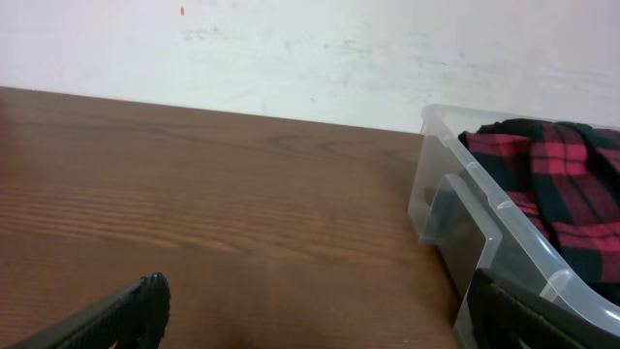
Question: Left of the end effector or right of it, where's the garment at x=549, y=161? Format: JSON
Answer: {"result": "right"}

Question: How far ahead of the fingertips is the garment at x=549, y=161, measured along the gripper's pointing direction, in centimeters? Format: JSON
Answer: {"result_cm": 16.8}

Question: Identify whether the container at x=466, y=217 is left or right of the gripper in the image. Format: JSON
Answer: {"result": "right"}

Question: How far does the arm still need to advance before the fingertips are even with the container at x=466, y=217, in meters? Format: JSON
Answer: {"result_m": 0.158}

